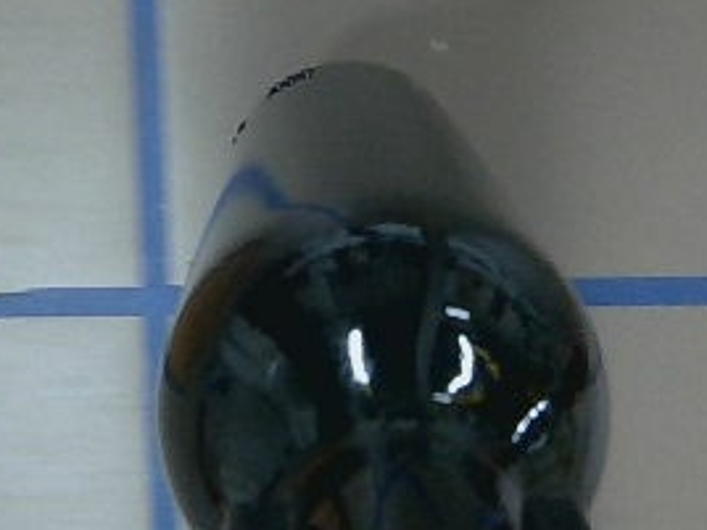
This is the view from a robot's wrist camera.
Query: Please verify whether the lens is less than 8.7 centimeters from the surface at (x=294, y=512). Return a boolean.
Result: false
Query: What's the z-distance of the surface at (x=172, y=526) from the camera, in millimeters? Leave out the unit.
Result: 432
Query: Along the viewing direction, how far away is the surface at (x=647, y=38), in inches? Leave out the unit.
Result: 15.7
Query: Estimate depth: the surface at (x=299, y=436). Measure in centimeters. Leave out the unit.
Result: 16.9
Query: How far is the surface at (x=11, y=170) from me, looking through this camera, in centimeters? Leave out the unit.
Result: 40.0
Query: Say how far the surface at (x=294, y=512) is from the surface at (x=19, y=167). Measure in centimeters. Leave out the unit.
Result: 27.2
